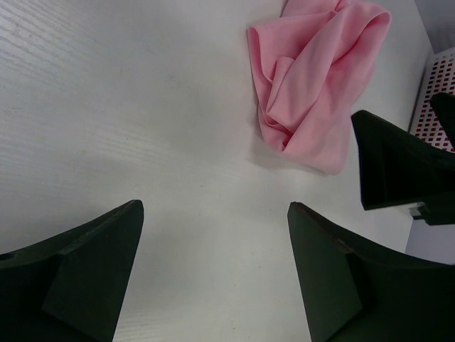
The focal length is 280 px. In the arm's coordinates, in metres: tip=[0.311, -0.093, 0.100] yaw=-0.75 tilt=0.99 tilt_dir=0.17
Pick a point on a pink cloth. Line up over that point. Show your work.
Pink cloth: pixel (313, 55)
Spot straight below the gripper: (142, 184)
Offset right in the picture: about 0.140 m
Offset up in the picture: about 0.107 m
Picture right, in the arm's axes = (cos(yaw), sin(yaw)) = (cos(-0.75), sin(-0.75)) = (0.732, -0.682)
Picture up, in the arm's axes = (-sin(yaw), cos(yaw)) = (0.682, 0.732)
Move = offset right * picture right + offset up * picture up = 0.140 * (0.732, -0.682) + 0.107 * (0.682, 0.732) = (0.175, -0.017) m
Target = tip + move = (0.311, -0.093) + (0.175, -0.017) = (0.486, -0.110) m
Distance to move = sqrt(0.175^2 + (-0.017)^2) = 0.176 m
Lined up before the move (within 0.02 m)? 0.176 >= 0.02, so no
